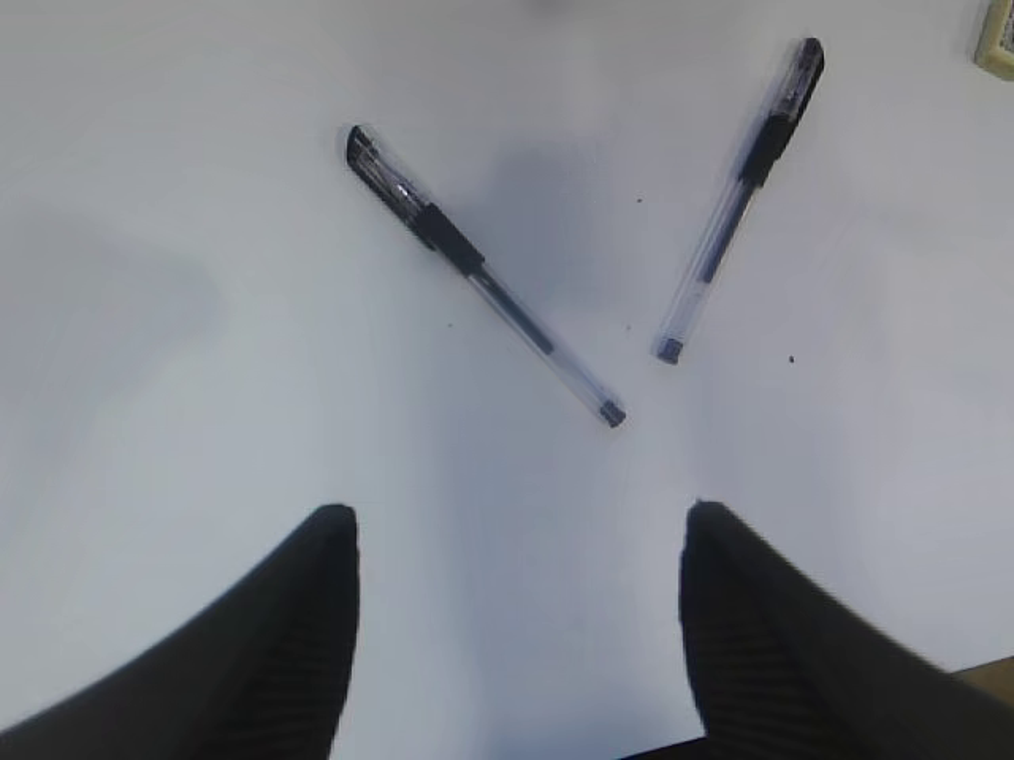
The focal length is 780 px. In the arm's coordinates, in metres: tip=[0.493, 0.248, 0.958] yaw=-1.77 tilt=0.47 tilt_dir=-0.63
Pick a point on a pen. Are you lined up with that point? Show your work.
Pen: at (772, 138)
Going straight down, the gripper lands at: (416, 464)
Gap right in the image ≈ 0.144 m
Gap up in the image ≈ 0.133 m
Image right, in the arm's axes = (cos(yaw), sin(yaw)) = (cos(-1.77), sin(-1.77)) = (-0.198, -0.980)
Image up, in the arm's axes = (-sin(yaw), cos(yaw)) = (0.980, -0.198)
Move = gap right * image right + gap up * image up = 0.144 * (-0.198, -0.980) + 0.133 * (0.980, -0.198) = (0.102, -0.167) m
Goal = tip + move = (0.493, 0.248) + (0.102, -0.167) = (0.595, 0.081) m
Distance to move = sqrt(0.102^2 + (-0.167)^2) = 0.196 m
Lined up (within 0.02 m)? 0.196 >= 0.02, so no
